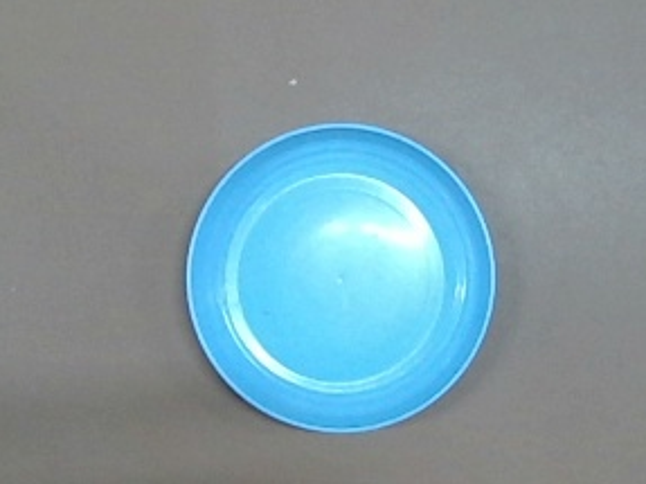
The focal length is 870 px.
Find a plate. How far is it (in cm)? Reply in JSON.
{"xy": [338, 255], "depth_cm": 57.4}
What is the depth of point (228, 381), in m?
0.564
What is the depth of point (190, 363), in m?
0.585
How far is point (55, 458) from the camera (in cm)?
58.9
